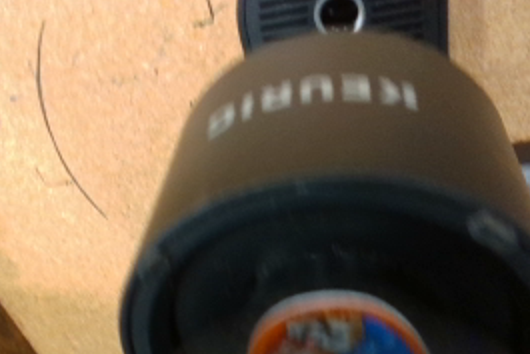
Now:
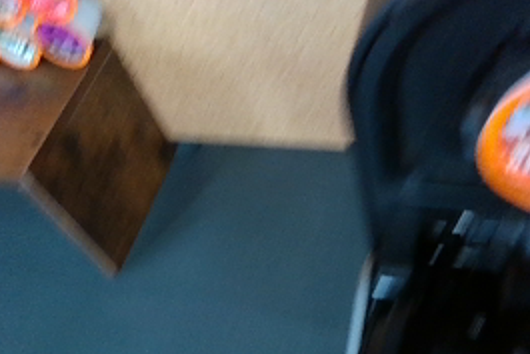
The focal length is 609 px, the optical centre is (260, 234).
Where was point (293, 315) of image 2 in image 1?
out of view
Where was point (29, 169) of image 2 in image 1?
out of view
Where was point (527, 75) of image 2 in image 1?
[267, 313]
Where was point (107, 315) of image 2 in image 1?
out of view
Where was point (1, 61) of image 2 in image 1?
out of view
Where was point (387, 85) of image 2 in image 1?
[161, 330]
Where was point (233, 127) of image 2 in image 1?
[119, 353]
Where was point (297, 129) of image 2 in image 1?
hidden
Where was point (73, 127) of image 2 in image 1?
out of view
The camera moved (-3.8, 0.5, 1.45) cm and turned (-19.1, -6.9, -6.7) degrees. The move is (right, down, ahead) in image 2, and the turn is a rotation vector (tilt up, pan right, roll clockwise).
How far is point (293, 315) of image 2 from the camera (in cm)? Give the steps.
In image 1: out of view, so can't triangulate
Depth ≈ 50.5 cm
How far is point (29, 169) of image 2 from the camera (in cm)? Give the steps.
In image 1: out of view, so can't triangulate
Depth ≈ 47.6 cm
